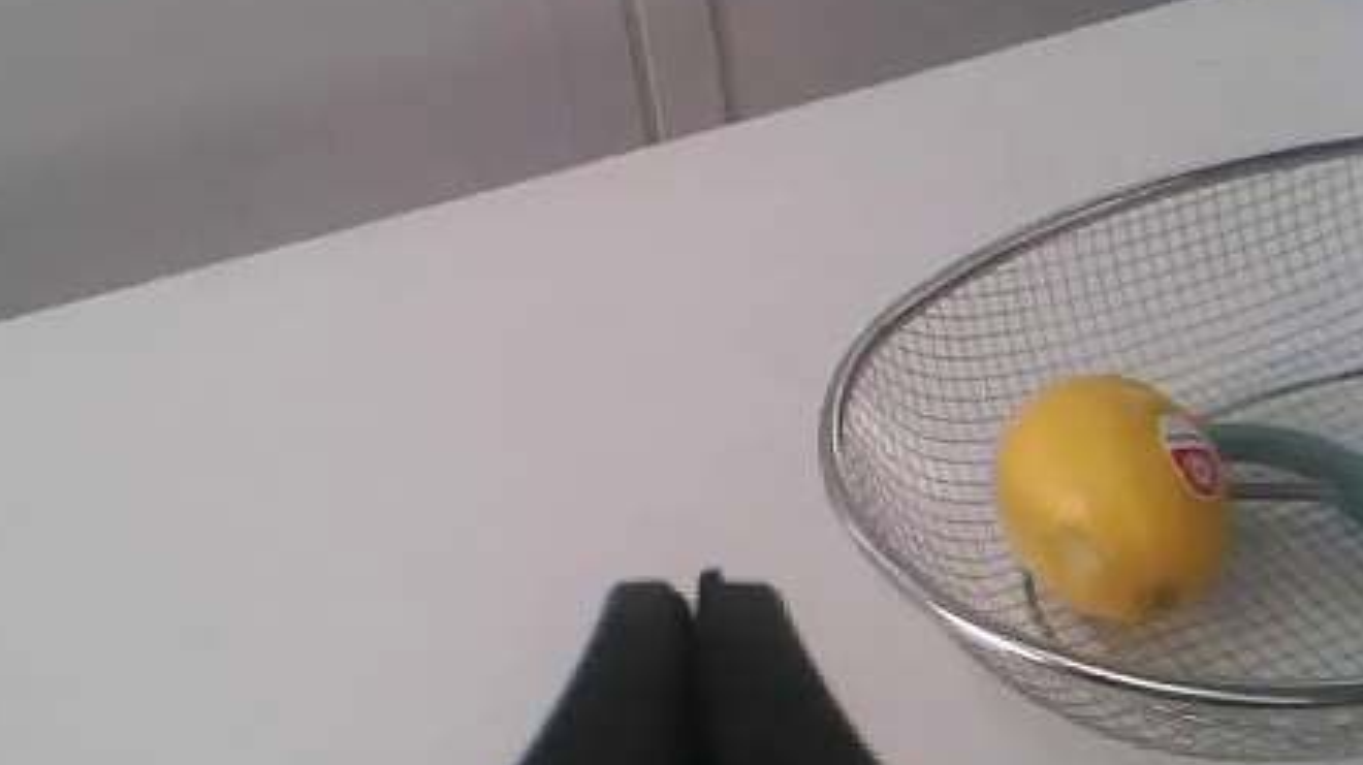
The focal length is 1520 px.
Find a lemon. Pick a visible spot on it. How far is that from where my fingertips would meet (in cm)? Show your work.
Where the fingertips would meet: pixel (691, 690), depth ~ 12.0 cm
Lemon: pixel (1113, 478), depth ~ 37.8 cm
Forward = object depth - fingertip depth = 37.8 - 12.0 = 25.8 cm
Right of the fingertips ~ 10.8 cm
Down from the fingertips ~ 1.6 cm
Total distance = sqrt(forward**2 + right**2 + down**2) = sqrt(25.8**2 + 10.8**2 + 1.6**2) = 28.0 cm
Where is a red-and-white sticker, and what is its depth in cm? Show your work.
Position in the image: (1187, 447)
Edges: (1168, 416), (1218, 495)
Apparent span = sqrt((1218 - 1168)**2 + (495 - 416)**2) = 93 px
Real span ~ 2.2 cm
Distance = focal length * real span / apparent span = 1520 * 2.2 / 93 = 36.0 cm
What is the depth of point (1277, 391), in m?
0.469
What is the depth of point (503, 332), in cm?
59.6
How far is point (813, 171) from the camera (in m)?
0.681
